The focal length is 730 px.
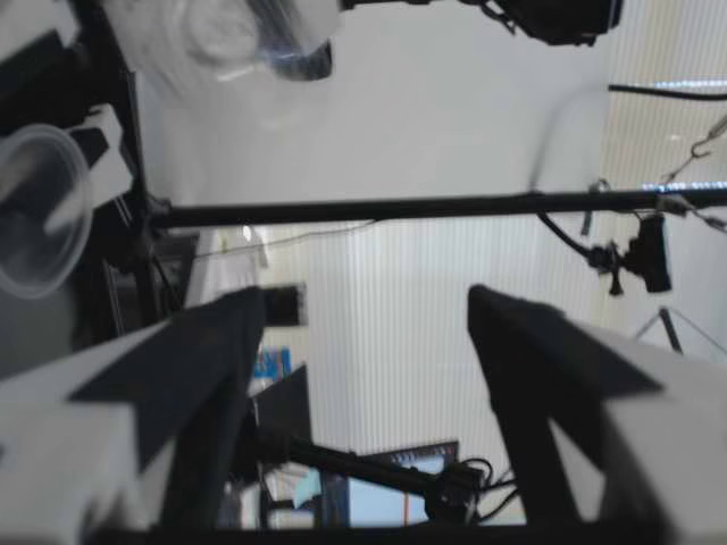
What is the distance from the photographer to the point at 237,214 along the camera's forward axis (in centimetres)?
80.8

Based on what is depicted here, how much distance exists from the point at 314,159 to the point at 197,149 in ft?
0.439

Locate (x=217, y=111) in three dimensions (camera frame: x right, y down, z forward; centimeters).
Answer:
(-18.9, -17.6, 81.3)

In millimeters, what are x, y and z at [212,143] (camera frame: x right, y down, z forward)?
(-198, -143, 828)

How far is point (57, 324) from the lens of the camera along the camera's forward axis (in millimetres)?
557

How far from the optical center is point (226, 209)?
809mm

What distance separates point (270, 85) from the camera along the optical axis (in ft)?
2.652

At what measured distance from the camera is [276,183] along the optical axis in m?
0.862

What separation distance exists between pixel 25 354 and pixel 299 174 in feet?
1.411

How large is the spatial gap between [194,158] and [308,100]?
147 millimetres

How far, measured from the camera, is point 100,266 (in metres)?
0.632

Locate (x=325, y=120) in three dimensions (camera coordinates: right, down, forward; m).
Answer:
(-0.070, -0.171, 0.836)

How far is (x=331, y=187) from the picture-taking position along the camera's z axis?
87.4cm

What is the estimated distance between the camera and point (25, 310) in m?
0.495

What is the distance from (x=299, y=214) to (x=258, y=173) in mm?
82

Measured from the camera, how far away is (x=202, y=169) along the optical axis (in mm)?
841

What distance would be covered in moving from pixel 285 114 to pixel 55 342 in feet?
1.266
